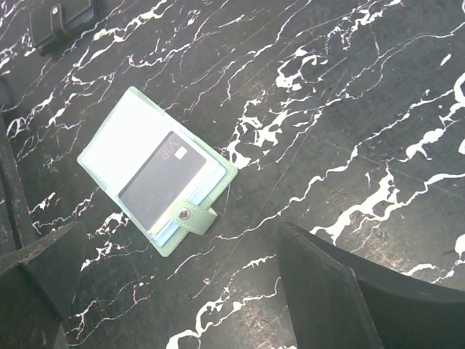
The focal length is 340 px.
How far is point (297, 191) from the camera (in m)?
0.277
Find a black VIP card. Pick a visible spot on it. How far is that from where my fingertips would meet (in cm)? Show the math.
Where the fingertips would meet: pixel (179, 228), depth ≈ 14.9 cm
Black VIP card: pixel (175, 163), depth ≈ 32.0 cm
Forward = object depth − fingertip depth = 32.0 − 14.9 = 17.1 cm
Right of the fingertips ≈ -0.6 cm
Down from the fingertips ≈ -3.9 cm
Straight-line distance = √(forward² + right² + down²) = √(17.1² + (-0.6)² + (-3.9)²) = 17.5 cm
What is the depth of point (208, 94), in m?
0.338
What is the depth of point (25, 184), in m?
0.424
